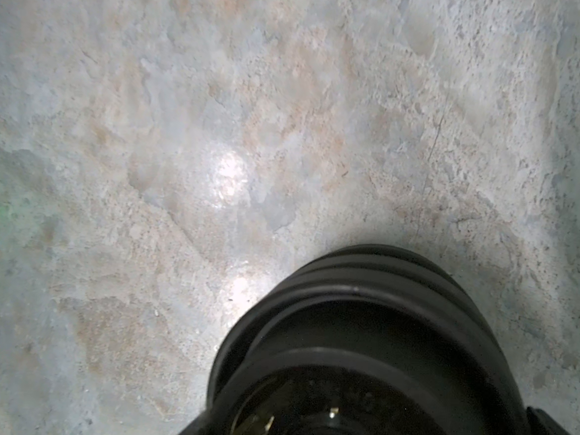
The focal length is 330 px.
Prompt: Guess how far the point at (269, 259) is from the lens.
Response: 5.5 in

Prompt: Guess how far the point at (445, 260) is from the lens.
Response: 4.7 in

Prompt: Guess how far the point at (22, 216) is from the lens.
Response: 6.7 in

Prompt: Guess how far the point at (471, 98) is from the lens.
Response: 4.6 in

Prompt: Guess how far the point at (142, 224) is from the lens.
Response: 6.1 in

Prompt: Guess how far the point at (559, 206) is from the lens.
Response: 4.2 in

